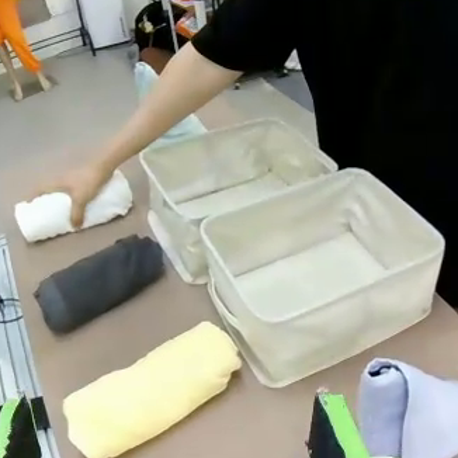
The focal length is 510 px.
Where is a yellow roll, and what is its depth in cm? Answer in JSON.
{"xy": [132, 403], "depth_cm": 59.9}
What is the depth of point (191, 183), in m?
0.95
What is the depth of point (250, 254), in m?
0.79
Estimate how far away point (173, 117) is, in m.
0.81
